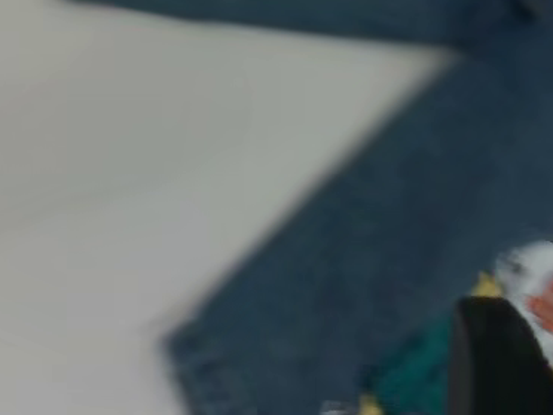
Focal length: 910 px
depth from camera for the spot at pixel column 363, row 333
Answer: 16.1 in.
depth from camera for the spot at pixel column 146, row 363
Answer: 15.8 in.
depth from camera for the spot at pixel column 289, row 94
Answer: 17.6 in.
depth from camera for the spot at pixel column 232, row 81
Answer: 17.6 in.
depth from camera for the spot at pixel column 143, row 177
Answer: 16.9 in.
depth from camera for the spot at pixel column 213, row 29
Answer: 18.0 in.
